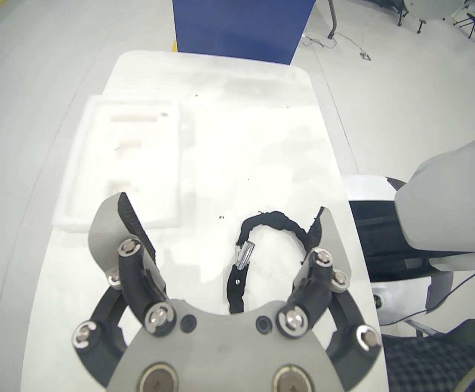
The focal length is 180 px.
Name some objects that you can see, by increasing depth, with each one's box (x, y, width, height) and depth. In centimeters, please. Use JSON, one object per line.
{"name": "white foam tray", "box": [53, 96, 127, 136], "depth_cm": 35.5}
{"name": "blue box", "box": [173, 0, 141, 64], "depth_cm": 52.1}

